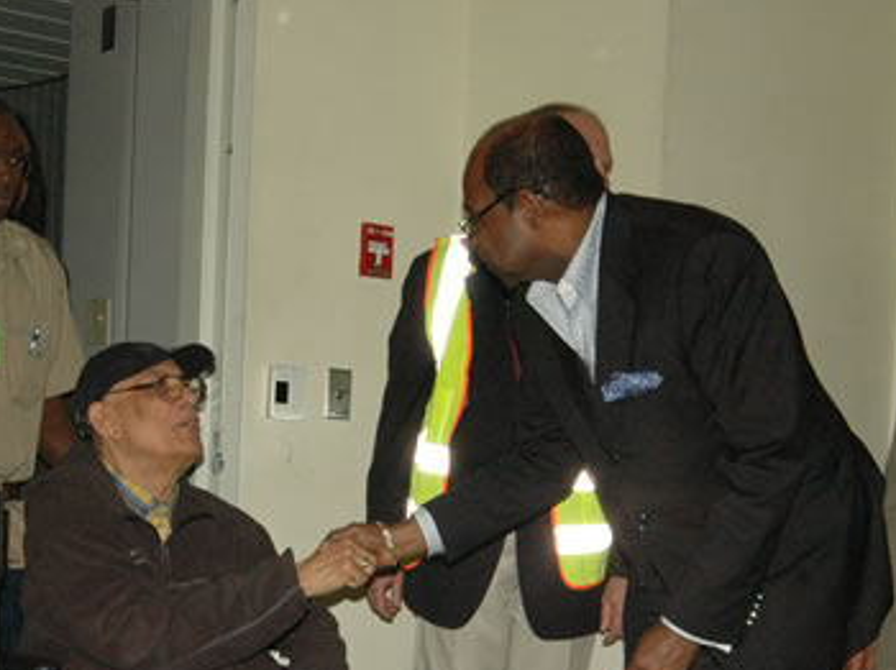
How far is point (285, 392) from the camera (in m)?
3.312
